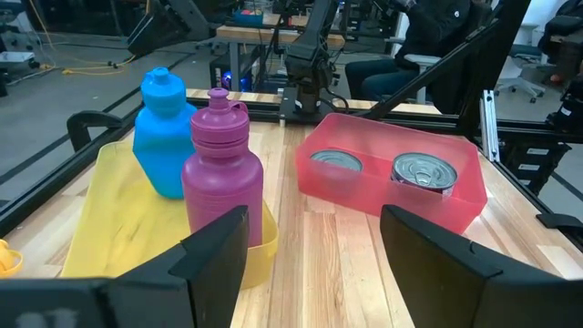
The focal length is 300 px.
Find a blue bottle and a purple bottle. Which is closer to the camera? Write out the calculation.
Blue bottle: pixel (162, 142), depth ≈ 35.3 cm
Purple bottle: pixel (223, 169), depth ≈ 24.3 cm
Compare the depths: 24.3 < 35.3
Answer: purple bottle
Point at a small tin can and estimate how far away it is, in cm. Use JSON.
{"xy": [422, 171], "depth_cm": 40.5}
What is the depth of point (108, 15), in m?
4.332
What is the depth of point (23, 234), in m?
0.357
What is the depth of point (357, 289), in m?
0.319
